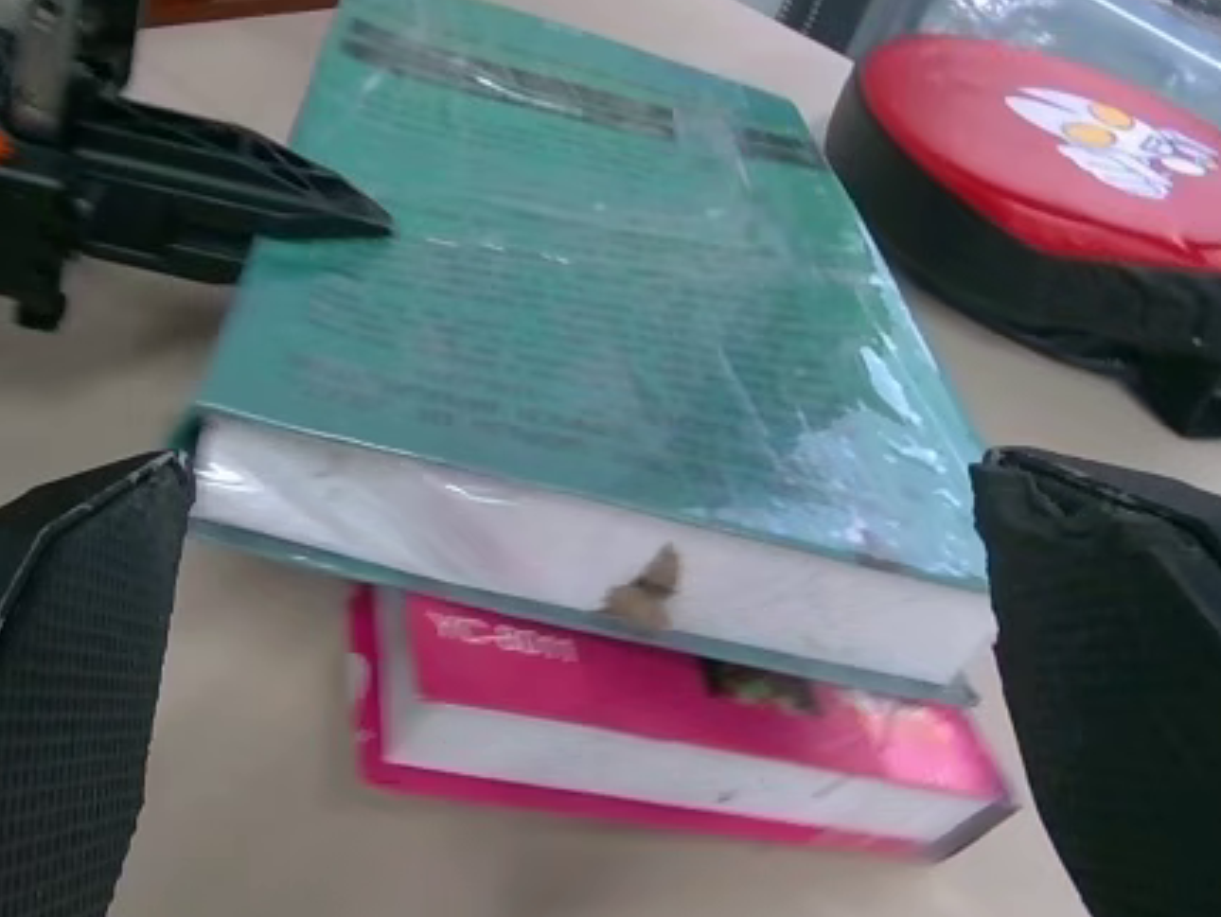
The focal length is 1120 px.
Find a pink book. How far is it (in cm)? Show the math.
Pixel: (680, 731)
Opposite edges: (358, 686), (1004, 779)
Size in the image = sqrt((1004 - 358)^2 + (779 - 686)^2) = 653 px
Actual size ≈ 14.1 cm
Depth = focal length * actual size / size in the image = 1120 * 14.1 / 653 = 24.2 cm
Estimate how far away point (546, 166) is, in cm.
27.8
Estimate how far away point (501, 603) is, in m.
0.227
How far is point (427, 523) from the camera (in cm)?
21.7
